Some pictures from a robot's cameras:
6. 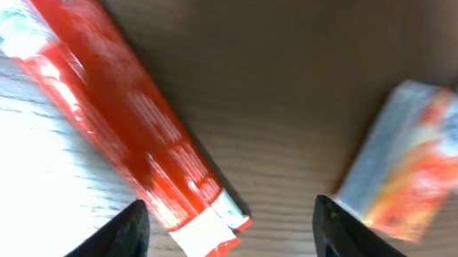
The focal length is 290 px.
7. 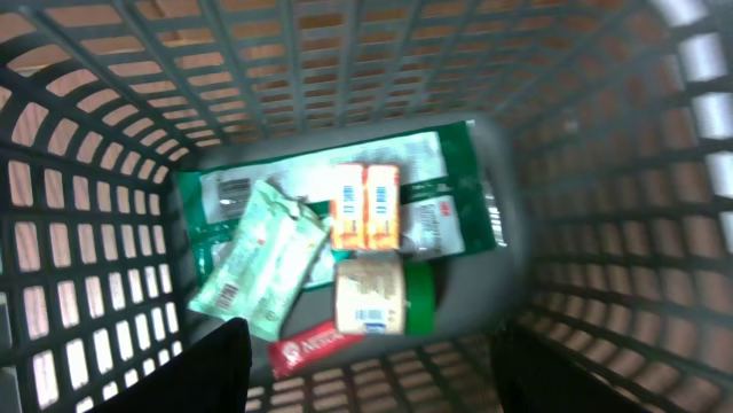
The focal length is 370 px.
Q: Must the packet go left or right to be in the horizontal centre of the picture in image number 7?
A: right
